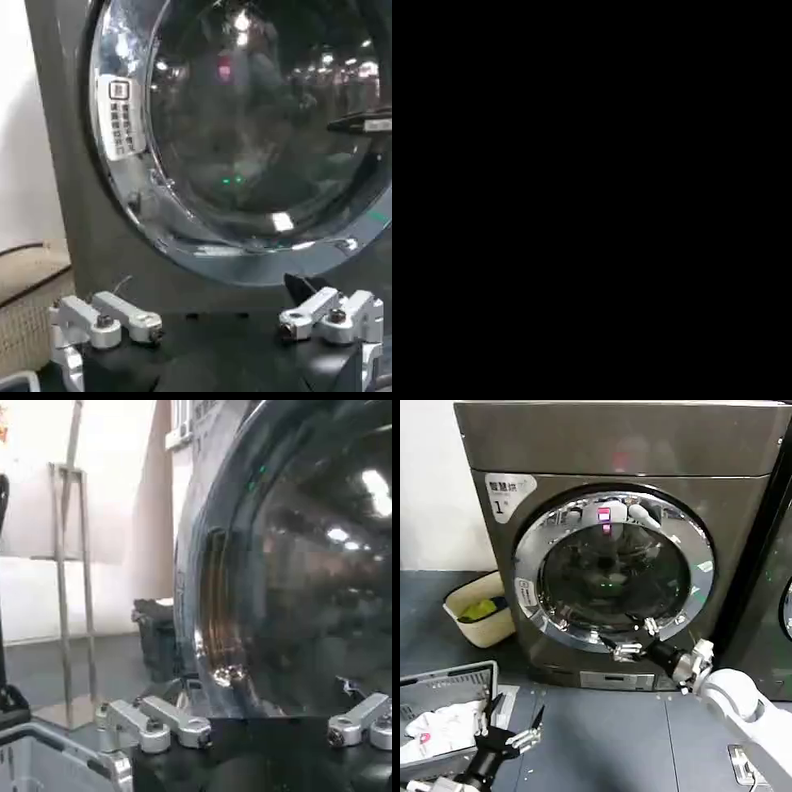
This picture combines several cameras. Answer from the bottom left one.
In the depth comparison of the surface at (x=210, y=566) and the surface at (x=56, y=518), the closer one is the surface at (x=210, y=566).
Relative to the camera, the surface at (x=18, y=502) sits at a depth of 1.4m.
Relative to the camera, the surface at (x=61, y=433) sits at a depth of 1.4m.
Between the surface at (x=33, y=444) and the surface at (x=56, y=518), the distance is 0.3m.
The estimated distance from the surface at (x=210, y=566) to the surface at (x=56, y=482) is 1.2m.
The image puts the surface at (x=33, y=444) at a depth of 1.3m.
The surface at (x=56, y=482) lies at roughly 1.4m from the camera.
